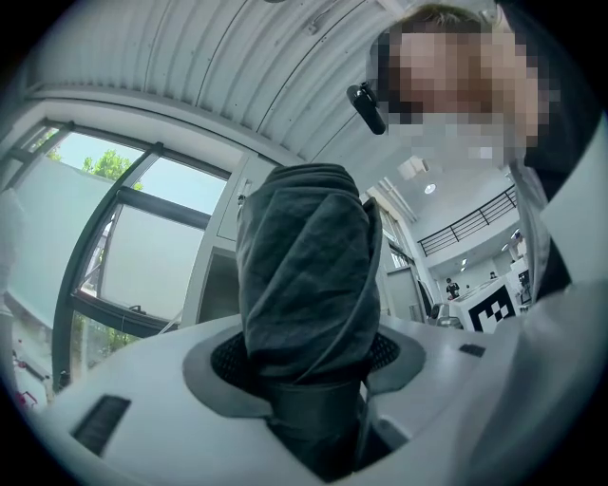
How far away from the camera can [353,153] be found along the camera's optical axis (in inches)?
60.76

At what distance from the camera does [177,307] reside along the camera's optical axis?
729 millimetres

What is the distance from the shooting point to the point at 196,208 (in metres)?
1.040

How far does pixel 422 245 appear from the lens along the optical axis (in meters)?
5.390

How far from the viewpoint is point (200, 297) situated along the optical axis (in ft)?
0.856

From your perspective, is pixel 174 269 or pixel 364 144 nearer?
pixel 174 269

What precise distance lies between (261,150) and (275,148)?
0.486 ft

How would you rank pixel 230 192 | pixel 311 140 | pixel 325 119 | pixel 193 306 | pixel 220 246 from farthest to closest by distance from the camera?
pixel 311 140 > pixel 325 119 > pixel 230 192 > pixel 220 246 > pixel 193 306

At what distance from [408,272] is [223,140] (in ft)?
5.618

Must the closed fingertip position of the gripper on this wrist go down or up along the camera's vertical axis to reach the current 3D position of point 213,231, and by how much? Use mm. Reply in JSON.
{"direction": "up", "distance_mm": 83}

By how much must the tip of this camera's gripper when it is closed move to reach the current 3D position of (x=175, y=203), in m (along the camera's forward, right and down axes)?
(0.773, -1.024, -0.360)

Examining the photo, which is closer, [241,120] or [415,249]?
[241,120]

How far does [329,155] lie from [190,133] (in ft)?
4.931

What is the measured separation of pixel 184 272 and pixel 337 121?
1.949 m

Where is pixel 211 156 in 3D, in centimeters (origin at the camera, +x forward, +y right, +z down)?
(116.8, -93.8, -87.3)

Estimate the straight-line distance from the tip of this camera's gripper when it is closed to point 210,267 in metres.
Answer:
0.319

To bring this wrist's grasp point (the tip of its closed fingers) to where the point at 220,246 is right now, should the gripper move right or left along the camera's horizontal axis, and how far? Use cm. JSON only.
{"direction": "left", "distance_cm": 22.0}

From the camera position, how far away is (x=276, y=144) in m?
1.405

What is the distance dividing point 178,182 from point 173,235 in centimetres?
54.9

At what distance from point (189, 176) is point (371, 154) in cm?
200.2

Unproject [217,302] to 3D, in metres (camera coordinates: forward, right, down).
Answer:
(0.303, -0.213, 0.146)

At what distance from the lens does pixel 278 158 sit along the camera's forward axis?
1.387 meters

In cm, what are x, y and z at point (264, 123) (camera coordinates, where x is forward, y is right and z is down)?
(121.8, -41.7, -124.2)

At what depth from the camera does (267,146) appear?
4.192ft

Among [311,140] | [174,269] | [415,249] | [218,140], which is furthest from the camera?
[415,249]

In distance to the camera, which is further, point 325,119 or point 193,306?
point 325,119

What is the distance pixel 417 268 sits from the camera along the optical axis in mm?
4565
